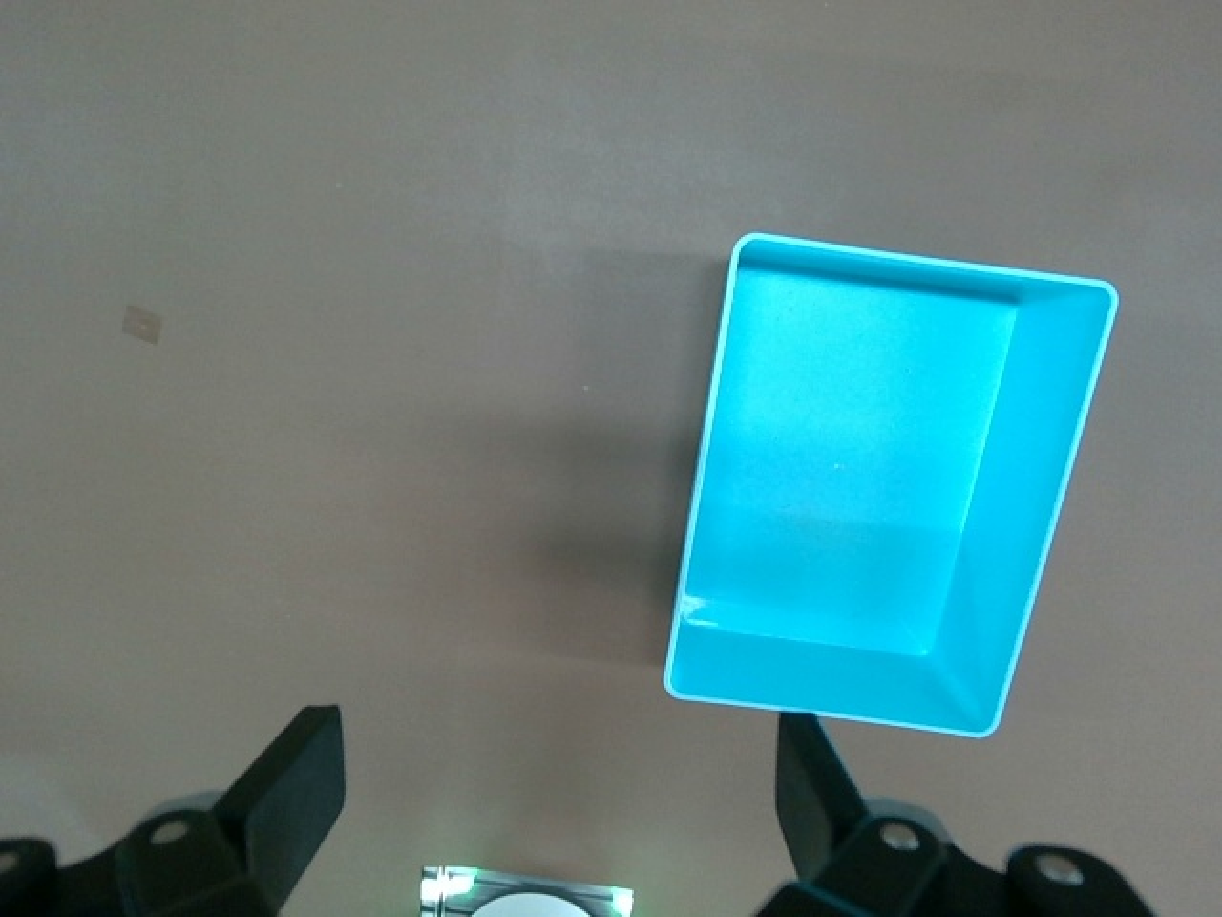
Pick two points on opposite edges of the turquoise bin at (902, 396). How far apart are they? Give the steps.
True span ≈ 25.1 cm
Edge pixels: (700, 459), (1056, 515)
Apparent span = √((1056 - 700)² + (515 - 459)²) = 360 px
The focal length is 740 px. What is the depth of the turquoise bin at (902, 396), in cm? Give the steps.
Depth = focal length × true span / apparent span = 740 × 25.1 / 360 = 51.6 cm
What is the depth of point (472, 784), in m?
0.663
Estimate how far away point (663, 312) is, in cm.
56.1
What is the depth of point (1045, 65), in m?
0.514
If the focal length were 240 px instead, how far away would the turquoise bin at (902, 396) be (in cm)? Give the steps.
Depth = focal length × true span / apparent span = 240 × 25.1 / 360 = 16.7 cm
